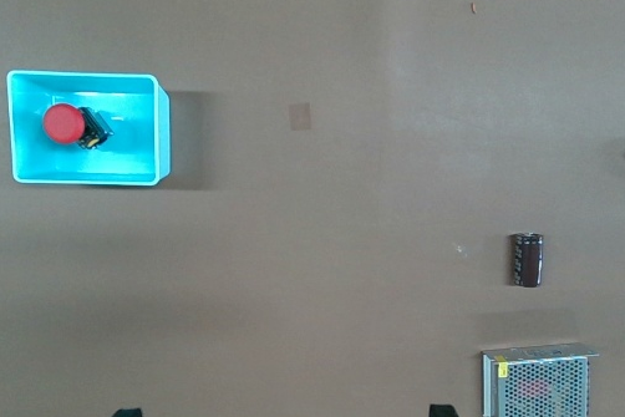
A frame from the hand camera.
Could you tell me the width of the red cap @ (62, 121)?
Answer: 3.9 cm
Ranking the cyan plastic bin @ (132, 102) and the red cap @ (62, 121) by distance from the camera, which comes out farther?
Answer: the cyan plastic bin
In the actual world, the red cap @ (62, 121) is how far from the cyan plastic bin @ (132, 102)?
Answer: 9.6 cm
